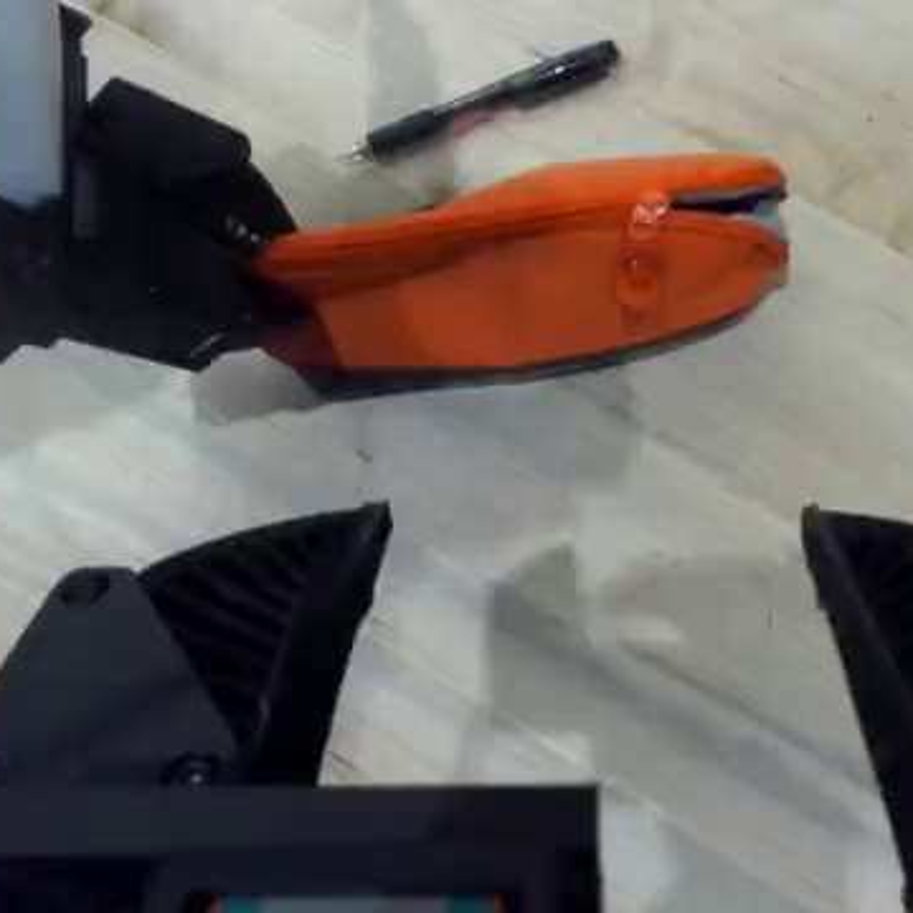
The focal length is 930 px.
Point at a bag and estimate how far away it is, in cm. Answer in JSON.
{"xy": [523, 267], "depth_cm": 36.1}
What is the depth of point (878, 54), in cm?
45.0
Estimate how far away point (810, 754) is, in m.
0.421
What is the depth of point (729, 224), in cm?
35.5
